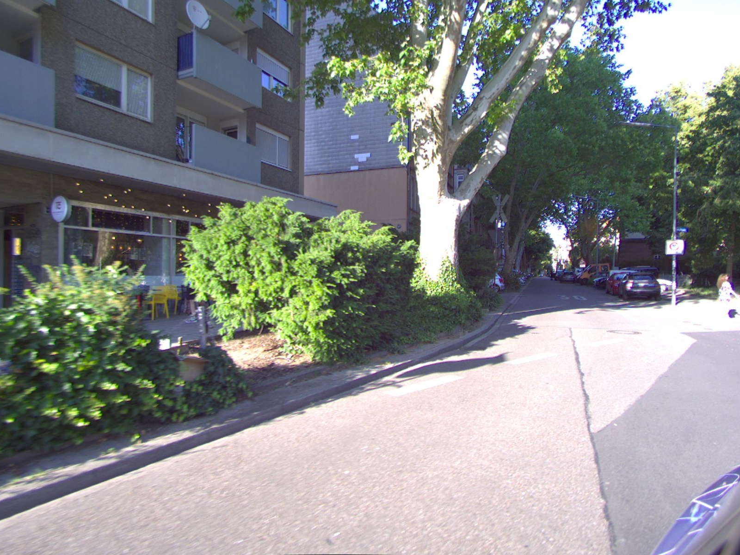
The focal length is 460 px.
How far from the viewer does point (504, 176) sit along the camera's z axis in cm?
3297

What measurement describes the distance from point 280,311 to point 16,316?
3387 mm

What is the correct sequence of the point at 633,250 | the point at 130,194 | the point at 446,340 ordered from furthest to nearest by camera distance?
the point at 633,250, the point at 130,194, the point at 446,340

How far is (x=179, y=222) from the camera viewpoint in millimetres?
13711

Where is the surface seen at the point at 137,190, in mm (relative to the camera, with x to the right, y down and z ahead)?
(-6469, -2337, 12318)

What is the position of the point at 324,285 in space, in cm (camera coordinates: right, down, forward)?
(-65, 11, 646)

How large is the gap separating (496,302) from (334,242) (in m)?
12.3

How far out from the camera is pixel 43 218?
10.2 m

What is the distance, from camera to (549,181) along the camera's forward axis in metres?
31.4

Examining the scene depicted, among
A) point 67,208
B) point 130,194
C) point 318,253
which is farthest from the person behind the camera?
point 130,194

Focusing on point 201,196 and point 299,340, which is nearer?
point 299,340

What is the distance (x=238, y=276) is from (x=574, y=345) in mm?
6670

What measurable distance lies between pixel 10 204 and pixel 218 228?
295 inches

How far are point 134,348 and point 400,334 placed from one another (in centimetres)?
460

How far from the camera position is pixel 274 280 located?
20.6 ft

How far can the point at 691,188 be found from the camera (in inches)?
967

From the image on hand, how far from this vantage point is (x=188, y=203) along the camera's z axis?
1394 centimetres

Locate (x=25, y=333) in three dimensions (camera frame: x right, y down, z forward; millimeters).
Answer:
(-2613, 408, 3311)

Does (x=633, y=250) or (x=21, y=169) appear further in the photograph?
(x=633, y=250)

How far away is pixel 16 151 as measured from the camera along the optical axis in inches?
330

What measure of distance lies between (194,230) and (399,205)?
83.9 ft

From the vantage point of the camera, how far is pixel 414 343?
8.80 metres
